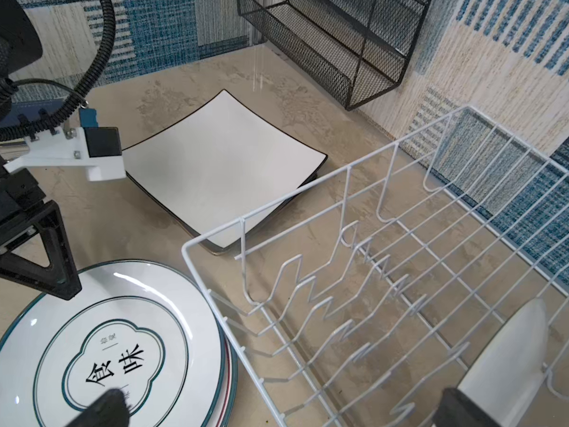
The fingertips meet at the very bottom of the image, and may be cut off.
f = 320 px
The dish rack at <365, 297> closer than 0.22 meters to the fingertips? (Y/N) N
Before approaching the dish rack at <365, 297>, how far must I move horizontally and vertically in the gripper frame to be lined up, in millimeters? 106 millimeters right, then 163 millimeters down
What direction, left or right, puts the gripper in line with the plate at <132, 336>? Left
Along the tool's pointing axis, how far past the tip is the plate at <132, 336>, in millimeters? 189 millimeters
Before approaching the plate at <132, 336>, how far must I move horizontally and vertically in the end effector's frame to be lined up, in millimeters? 153 millimeters left, then 154 millimeters down
